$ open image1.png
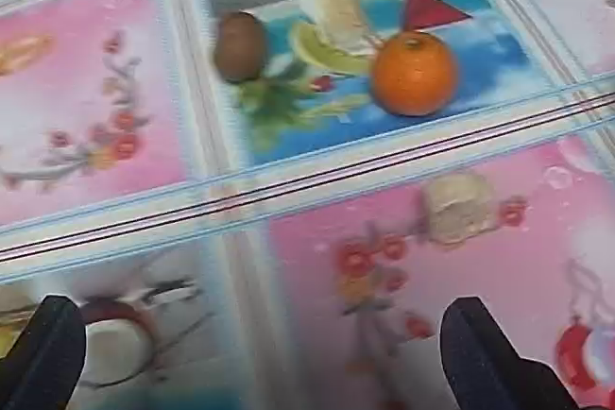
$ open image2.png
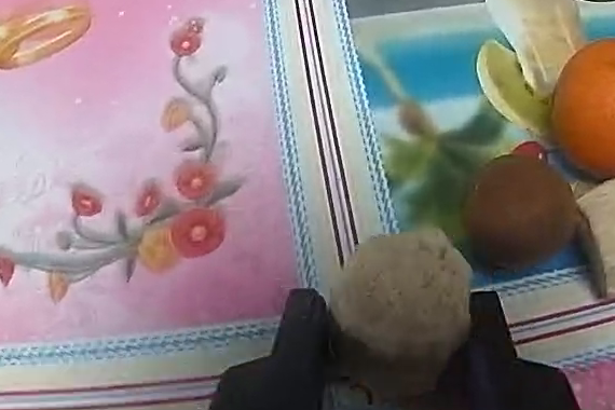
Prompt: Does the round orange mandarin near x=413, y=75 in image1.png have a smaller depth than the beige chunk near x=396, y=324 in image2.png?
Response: No

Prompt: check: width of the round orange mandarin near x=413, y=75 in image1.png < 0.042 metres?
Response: Yes

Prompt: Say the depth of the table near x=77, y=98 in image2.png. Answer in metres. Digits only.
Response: 0.161

